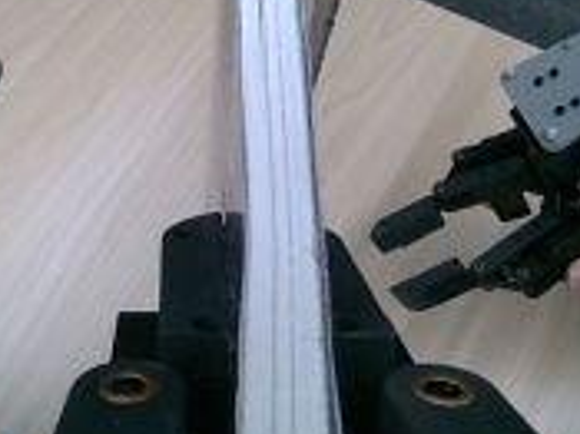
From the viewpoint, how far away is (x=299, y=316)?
73 mm

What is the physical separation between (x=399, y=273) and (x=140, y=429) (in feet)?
1.460

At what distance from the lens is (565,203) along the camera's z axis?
373 mm

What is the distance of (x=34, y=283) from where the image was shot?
475mm

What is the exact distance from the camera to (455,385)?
77 millimetres

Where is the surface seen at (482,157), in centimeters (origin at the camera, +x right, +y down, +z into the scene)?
(10.3, -3.2, 41.5)

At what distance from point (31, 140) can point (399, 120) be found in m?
0.277

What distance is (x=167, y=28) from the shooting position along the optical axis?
582 millimetres

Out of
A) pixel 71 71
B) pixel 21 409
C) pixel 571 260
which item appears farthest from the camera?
pixel 71 71

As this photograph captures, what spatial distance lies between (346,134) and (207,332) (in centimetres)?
47.6

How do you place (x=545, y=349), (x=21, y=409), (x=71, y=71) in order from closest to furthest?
(x=21, y=409) < (x=545, y=349) < (x=71, y=71)

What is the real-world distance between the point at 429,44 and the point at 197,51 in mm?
183

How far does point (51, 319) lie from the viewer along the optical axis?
1.525 feet

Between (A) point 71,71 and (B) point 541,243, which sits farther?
(A) point 71,71

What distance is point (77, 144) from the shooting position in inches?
20.74

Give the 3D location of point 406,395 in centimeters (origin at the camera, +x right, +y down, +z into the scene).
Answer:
(1.1, 1.8, 7.4)

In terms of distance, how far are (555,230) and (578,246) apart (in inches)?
0.51

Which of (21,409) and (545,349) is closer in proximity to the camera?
(21,409)

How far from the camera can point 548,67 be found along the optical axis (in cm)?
35.1

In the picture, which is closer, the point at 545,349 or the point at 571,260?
the point at 571,260

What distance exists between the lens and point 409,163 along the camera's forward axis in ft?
1.775

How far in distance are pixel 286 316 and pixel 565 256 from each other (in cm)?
32.3

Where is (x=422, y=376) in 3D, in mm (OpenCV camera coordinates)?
(14, 17, 78)
